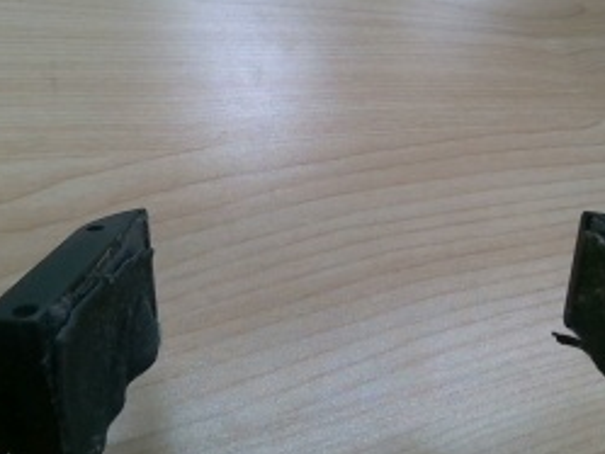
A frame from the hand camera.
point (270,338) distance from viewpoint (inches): 5.1
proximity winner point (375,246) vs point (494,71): point (375,246)
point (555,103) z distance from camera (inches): 8.7
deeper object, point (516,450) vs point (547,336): point (547,336)
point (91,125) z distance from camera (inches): 6.5
